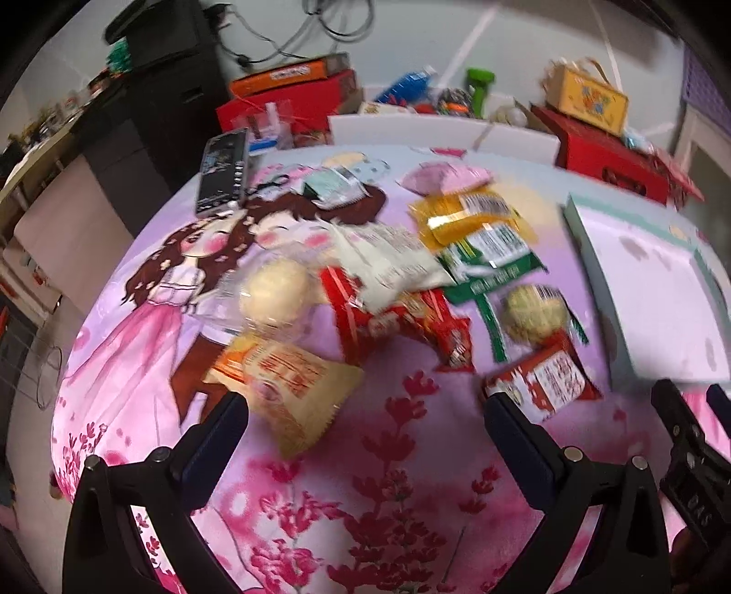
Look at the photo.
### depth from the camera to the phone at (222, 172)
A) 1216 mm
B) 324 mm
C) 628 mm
B

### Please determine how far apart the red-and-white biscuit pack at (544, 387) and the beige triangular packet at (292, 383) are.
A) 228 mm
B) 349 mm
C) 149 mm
C

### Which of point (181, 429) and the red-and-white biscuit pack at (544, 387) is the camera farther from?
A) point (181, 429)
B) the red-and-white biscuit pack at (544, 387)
A

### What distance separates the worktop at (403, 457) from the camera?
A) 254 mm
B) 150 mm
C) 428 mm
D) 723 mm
B

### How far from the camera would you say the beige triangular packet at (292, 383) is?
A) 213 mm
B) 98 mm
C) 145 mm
C

